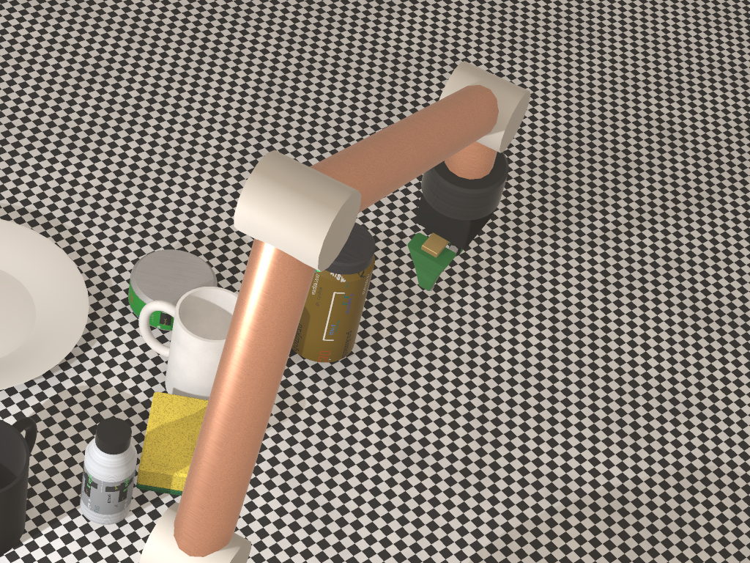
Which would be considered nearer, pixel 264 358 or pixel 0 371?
pixel 264 358

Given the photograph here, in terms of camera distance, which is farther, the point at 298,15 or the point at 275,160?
the point at 298,15

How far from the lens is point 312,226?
1153mm

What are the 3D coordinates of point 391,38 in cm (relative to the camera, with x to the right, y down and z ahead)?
(2.0, -29.0, 213.4)

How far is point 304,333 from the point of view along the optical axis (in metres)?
1.724

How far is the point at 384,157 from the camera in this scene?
128.5cm

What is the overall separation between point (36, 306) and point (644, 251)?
2.171 ft

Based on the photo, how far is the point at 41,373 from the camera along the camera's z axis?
65.03 inches

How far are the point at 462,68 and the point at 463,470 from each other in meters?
0.388

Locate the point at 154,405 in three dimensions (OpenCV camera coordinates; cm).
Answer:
(-20.2, 11.3, 163.8)

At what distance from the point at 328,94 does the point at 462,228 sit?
0.451 metres

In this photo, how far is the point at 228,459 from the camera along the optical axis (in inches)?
50.29

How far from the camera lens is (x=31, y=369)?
5.442ft

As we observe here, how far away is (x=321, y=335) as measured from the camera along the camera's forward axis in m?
1.717

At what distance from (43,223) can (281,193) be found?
71.3 centimetres

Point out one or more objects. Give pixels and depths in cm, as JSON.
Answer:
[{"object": "can", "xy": [166, 281], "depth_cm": 174.2}, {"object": "bottle", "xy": [108, 473], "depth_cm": 152.2}]

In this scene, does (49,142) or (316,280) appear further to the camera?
(49,142)

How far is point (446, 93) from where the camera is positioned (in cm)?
154.3
